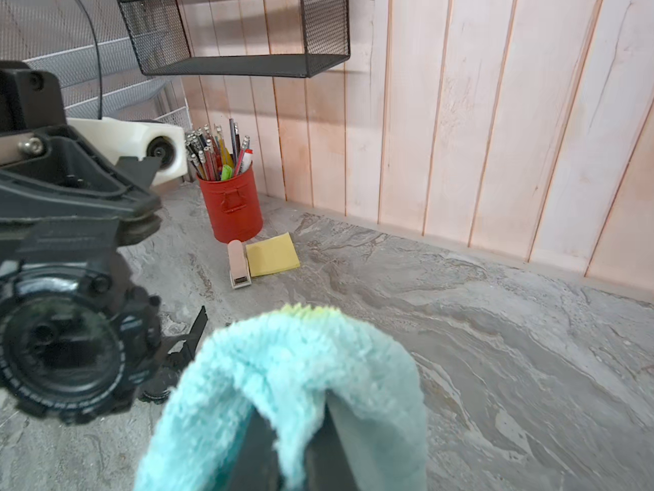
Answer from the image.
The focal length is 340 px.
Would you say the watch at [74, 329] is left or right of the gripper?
left
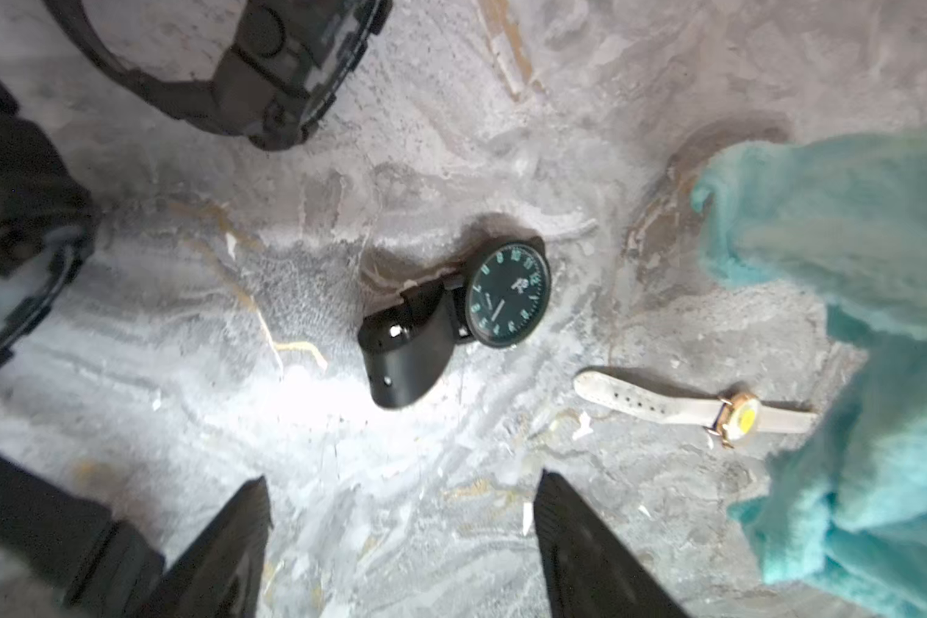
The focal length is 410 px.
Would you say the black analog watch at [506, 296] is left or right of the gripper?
right
